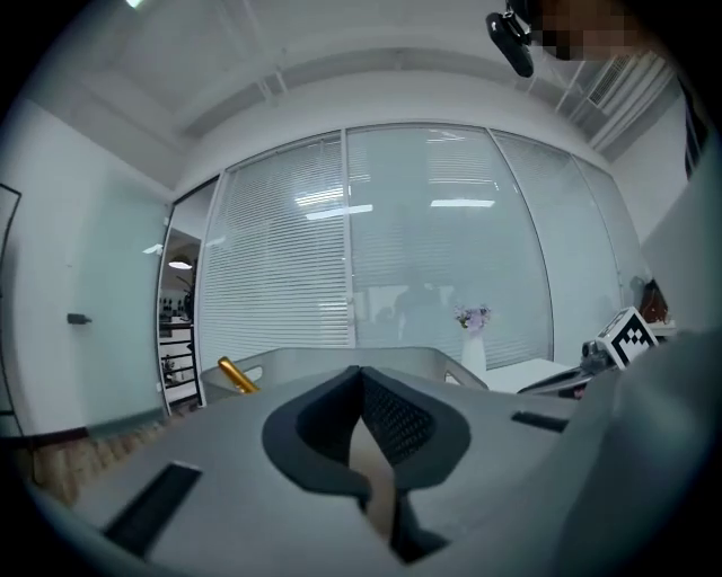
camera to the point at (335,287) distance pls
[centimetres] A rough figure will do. The depth is 80 centimetres.
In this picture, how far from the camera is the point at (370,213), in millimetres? The point at (370,213) sits about 849 millimetres away.
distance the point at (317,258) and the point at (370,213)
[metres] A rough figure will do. Roughly 0.36 metres.
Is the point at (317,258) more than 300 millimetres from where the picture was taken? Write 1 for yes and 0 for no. 1
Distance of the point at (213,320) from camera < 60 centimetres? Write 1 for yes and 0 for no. 0
